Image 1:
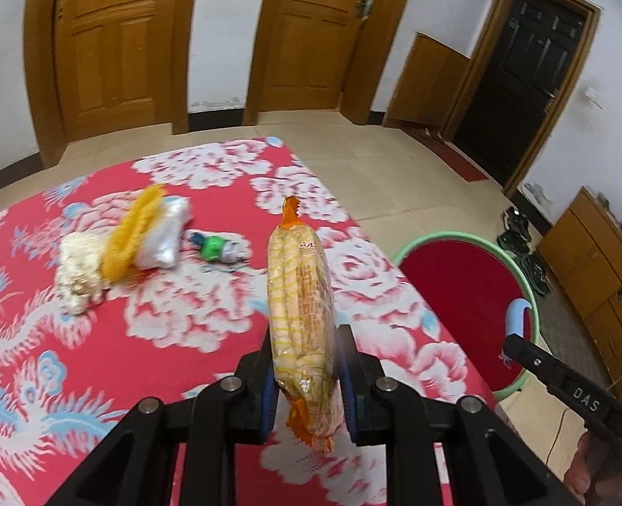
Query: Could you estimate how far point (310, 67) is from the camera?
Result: 170.5 centimeters.
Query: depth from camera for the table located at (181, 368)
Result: 16.4 centimeters.
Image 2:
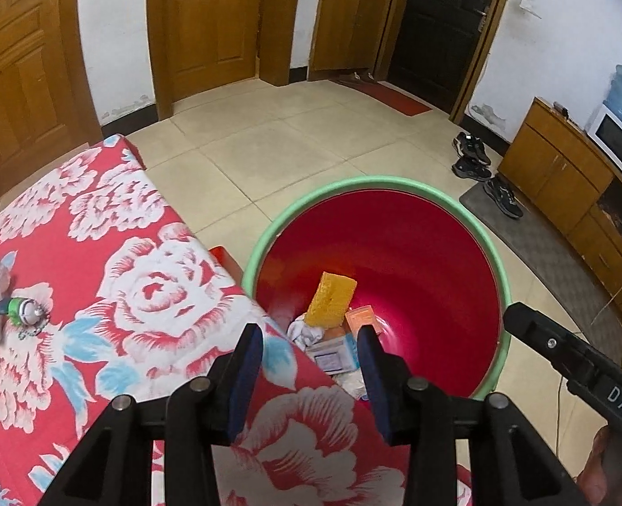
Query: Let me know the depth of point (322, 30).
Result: 154.6 centimeters.
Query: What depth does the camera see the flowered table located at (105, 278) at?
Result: 15.5 centimeters.
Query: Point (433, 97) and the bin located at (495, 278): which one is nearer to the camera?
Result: The bin located at (495, 278).
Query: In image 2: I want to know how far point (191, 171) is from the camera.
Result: 107.5 centimeters.
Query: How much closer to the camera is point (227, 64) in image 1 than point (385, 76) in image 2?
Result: 93.4 centimeters.
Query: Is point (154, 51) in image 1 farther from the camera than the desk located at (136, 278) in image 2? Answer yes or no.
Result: Yes.
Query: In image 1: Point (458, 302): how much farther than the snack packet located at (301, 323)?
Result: 34.5 centimeters.
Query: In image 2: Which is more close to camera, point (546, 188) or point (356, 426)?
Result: Point (356, 426).
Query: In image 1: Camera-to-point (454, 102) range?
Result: 206.1 centimeters.
